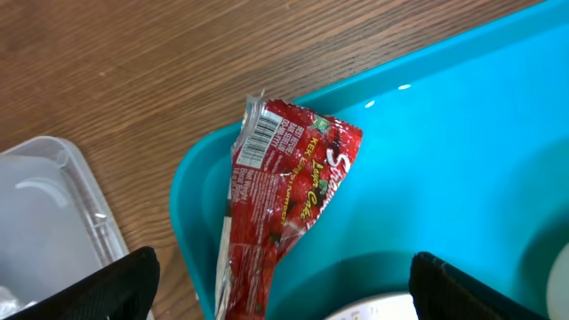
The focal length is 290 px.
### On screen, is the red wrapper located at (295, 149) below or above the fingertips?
above

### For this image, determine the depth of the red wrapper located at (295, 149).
0.163 m

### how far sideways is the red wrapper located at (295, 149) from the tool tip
right by 0.006 m

